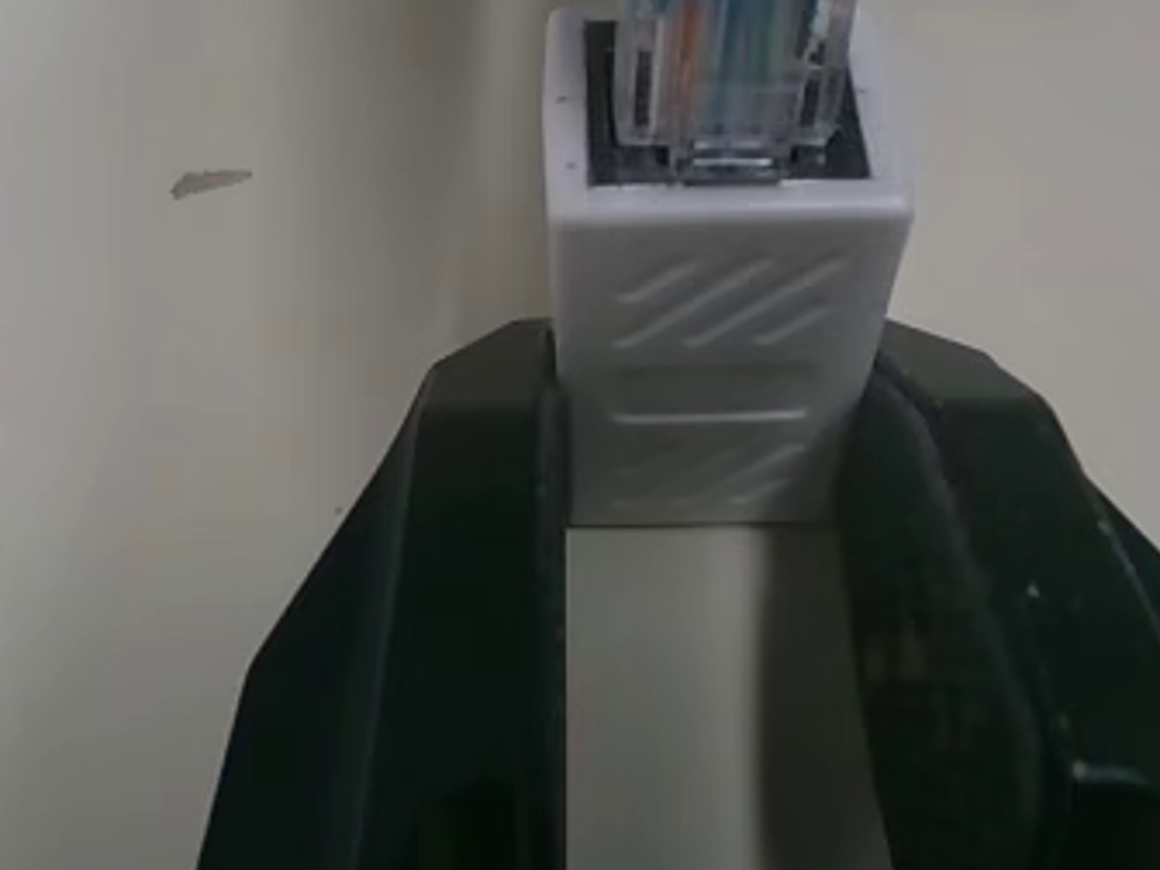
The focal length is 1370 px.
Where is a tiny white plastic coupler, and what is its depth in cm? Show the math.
Position in the image: (723, 333)
Opposite edges: (550, 271), (895, 271)
Size in the image = 895 - 550 = 345 px
Physical size ~ 2.0 cm
Depth = focal length * physical size / size in the image = 1370 * 2.0 / 345 = 7.9 cm
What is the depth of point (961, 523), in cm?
6.9
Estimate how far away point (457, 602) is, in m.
0.07
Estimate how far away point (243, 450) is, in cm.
10.6
